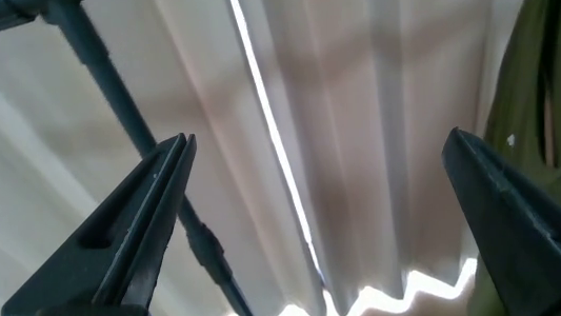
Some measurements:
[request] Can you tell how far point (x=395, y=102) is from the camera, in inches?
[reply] 21.1 in.
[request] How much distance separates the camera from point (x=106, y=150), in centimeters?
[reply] 55.1 cm.
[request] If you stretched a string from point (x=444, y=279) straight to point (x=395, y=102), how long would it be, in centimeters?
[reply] 63.0 cm.
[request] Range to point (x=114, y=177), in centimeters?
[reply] 59.0 cm.
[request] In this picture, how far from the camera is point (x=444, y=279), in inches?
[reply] 36.2 in.
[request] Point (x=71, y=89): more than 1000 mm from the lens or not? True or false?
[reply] False.
